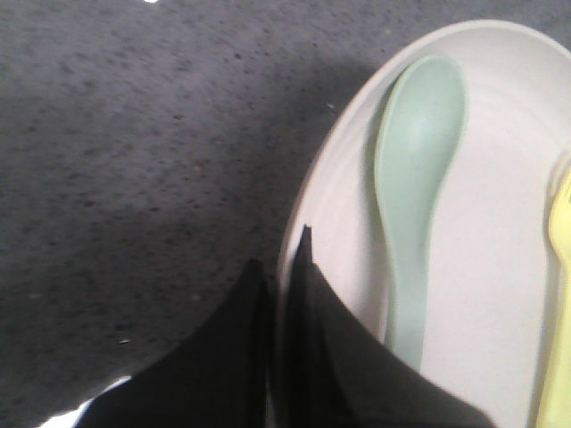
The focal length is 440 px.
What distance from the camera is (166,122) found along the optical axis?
0.20m

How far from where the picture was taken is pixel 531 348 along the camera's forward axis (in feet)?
0.68

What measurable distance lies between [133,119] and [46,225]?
0.180 feet

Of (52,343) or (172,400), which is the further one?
(52,343)

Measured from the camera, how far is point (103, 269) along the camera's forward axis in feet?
0.56

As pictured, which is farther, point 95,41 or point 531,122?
point 531,122

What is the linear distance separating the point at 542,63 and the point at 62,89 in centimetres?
19.9

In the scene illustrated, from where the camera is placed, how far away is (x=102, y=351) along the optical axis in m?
0.17

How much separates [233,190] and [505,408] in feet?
0.51

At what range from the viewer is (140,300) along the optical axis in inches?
6.94

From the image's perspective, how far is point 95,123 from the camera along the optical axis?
179mm

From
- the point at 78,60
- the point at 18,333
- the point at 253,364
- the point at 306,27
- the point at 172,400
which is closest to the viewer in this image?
the point at 172,400

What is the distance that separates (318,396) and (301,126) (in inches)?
7.08

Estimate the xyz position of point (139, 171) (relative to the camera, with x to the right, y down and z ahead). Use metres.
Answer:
(-0.062, -0.010, 0.185)

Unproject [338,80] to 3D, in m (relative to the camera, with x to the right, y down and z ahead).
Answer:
(0.030, -0.066, 0.255)

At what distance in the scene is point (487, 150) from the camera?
0.651 feet

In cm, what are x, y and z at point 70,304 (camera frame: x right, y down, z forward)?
(-8.0, 4.1, 16.3)

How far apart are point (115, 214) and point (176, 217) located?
0.03 meters

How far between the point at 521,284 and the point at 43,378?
0.664 feet

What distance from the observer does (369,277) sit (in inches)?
6.39

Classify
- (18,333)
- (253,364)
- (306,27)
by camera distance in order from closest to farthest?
(253,364), (18,333), (306,27)

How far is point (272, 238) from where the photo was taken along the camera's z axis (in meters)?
0.21

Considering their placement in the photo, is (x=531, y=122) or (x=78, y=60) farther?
(x=531, y=122)
